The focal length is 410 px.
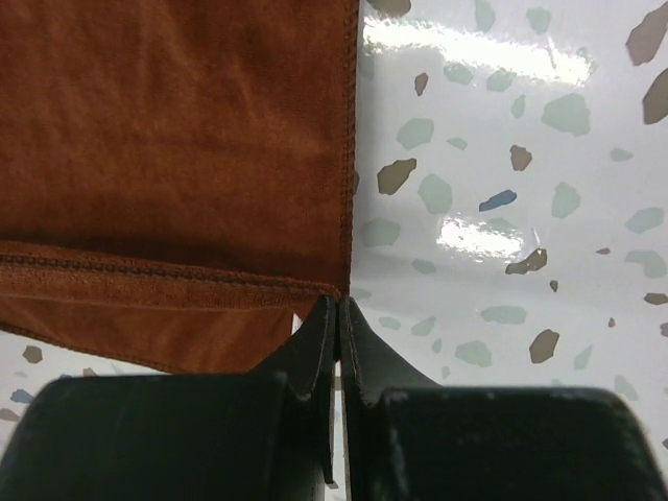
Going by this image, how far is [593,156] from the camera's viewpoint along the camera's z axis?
167 millimetres

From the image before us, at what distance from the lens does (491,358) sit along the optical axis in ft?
0.694

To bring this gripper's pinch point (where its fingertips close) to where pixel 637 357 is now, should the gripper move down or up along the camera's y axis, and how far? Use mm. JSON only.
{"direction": "down", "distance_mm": 32}

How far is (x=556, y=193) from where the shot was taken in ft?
0.574

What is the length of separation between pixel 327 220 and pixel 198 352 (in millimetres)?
113

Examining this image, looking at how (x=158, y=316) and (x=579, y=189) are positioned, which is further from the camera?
(x=158, y=316)

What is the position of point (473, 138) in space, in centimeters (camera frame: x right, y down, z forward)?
(5.5, -4.9, 17.1)

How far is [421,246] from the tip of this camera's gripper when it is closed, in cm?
6.2

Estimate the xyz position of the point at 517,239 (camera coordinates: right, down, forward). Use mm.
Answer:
(79, -8, 185)

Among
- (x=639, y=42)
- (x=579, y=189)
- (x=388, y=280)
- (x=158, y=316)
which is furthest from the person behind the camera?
(x=158, y=316)

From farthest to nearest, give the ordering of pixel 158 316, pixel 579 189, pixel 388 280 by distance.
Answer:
pixel 158 316 > pixel 388 280 > pixel 579 189

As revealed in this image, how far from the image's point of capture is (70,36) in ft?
0.566

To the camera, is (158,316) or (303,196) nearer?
(303,196)

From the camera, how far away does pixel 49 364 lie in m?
0.258

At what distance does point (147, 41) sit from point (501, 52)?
0.144 metres

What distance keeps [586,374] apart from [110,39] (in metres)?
0.272

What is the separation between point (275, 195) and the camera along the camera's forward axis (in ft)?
0.613

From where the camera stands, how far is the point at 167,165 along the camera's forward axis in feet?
0.616

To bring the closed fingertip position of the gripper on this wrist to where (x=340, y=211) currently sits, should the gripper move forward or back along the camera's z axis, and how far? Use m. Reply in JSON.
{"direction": "forward", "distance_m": 0.038}

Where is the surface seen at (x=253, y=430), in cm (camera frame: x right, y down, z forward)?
(-0.7, 1.3, 3.1)

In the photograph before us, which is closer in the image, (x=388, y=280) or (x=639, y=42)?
(x=639, y=42)

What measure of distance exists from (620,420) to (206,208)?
186mm

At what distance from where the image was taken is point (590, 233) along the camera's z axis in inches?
7.06

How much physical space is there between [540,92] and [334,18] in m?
0.086

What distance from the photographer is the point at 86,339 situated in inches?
9.42

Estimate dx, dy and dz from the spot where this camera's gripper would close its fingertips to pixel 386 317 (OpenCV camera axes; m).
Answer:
(0.024, 0.013, 0.061)

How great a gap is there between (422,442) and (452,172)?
0.527 feet
